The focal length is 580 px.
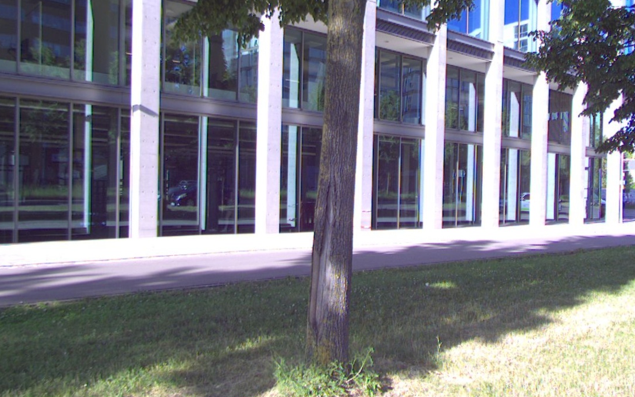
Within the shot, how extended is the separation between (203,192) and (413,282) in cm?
1040

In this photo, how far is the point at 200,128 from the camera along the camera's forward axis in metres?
17.4

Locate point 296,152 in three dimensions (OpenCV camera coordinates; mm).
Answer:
(-786, -1645, 21811)

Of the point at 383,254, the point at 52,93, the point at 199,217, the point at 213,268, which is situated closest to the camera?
the point at 213,268

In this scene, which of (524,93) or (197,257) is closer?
(197,257)

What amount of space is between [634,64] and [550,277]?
210 inches

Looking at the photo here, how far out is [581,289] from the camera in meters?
8.63

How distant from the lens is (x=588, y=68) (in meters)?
11.6

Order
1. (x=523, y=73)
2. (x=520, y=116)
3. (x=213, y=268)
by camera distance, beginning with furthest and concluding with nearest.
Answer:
(x=520, y=116) > (x=523, y=73) > (x=213, y=268)

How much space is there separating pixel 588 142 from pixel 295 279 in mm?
28250

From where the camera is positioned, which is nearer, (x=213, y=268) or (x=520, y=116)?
(x=213, y=268)

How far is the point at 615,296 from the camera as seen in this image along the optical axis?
7.90 metres

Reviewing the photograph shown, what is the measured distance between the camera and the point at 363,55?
419cm

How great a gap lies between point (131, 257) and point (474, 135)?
60.4 feet

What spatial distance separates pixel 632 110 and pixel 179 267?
934 cm

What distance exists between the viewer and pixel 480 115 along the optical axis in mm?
28856

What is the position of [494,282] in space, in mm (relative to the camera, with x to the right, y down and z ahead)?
(2759, 1251, 9044)

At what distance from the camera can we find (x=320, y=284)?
344 inches

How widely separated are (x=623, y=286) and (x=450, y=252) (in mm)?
5176

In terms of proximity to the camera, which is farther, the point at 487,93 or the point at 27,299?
the point at 487,93

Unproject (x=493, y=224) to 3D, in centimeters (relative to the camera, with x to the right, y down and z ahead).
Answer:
(722, 103, 2376)

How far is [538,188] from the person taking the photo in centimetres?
2629

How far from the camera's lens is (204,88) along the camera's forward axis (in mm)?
19478
